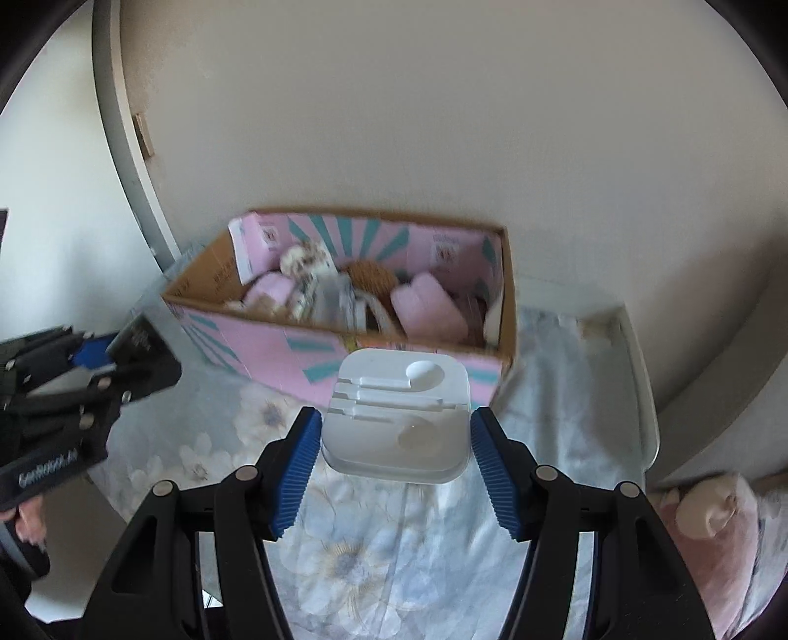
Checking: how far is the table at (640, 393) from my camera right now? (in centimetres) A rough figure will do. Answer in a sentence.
It's 23 cm away.

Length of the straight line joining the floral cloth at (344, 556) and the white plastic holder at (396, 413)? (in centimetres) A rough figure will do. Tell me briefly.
Roughly 15 cm.

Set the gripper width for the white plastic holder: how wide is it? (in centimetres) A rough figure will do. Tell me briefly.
Probably around 6 cm.

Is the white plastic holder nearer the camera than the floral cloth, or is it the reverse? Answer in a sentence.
The white plastic holder sits closer.

